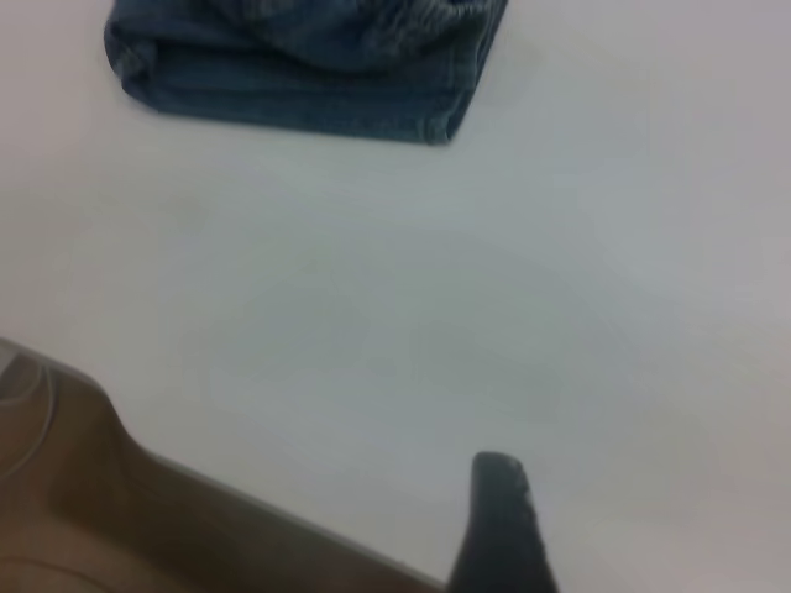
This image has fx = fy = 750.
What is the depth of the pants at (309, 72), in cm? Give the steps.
Real span ≈ 26.3 cm
Edge pixels: (114, 72), (482, 72)
Span in pixels = 482 - 114 = 368 px
Distance from the camera = focal length * real span / span in pixels = 750 * 26.3 / 368 = 53.6 cm
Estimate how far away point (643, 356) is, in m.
0.445
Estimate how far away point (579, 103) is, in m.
0.546
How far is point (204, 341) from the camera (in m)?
0.451
